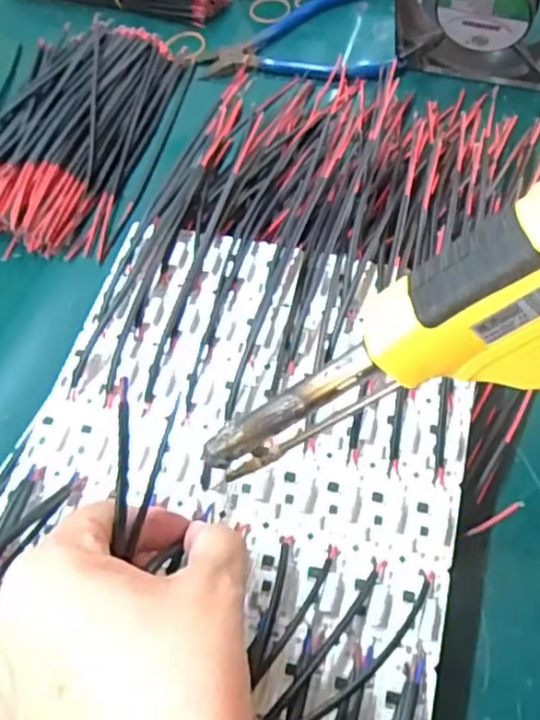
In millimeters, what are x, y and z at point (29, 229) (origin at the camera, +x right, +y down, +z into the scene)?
(-148, -83, 417)

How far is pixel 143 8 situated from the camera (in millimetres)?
523

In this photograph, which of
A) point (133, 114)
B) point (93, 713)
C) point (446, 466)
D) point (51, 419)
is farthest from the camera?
point (133, 114)

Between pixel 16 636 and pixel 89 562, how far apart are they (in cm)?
2.5

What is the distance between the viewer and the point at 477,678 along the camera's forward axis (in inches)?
11.62

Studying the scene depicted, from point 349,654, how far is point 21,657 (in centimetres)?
12.4

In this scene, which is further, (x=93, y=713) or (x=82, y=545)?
(x=82, y=545)

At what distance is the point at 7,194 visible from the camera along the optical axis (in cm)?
42.6

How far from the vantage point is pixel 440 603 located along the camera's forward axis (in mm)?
274

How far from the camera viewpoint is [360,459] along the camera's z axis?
30.1 cm

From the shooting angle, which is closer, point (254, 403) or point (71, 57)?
point (254, 403)

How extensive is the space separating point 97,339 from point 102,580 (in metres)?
0.152

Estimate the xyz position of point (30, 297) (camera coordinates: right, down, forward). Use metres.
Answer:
(-0.144, -0.040, 0.417)

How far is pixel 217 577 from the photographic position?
23.1 centimetres

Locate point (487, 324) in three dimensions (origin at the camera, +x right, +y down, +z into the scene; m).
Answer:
(0.067, -0.011, 0.198)

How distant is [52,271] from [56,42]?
0.234 metres

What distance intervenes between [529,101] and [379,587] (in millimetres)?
338

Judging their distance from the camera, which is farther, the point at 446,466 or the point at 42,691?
the point at 446,466

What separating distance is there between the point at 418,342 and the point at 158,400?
0.506 feet

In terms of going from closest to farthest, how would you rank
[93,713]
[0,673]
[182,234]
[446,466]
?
1. [93,713]
2. [0,673]
3. [446,466]
4. [182,234]

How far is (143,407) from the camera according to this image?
32.4 cm

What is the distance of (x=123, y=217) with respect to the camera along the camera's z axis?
0.435 metres

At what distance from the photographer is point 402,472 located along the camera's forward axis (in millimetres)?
296
